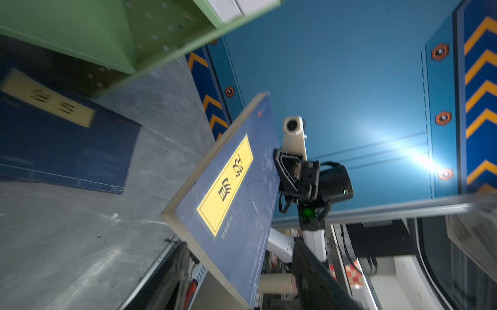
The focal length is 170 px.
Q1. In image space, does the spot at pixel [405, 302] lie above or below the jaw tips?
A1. below

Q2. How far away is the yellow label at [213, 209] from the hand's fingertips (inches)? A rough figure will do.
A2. around 2 in

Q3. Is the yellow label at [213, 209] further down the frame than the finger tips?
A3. no

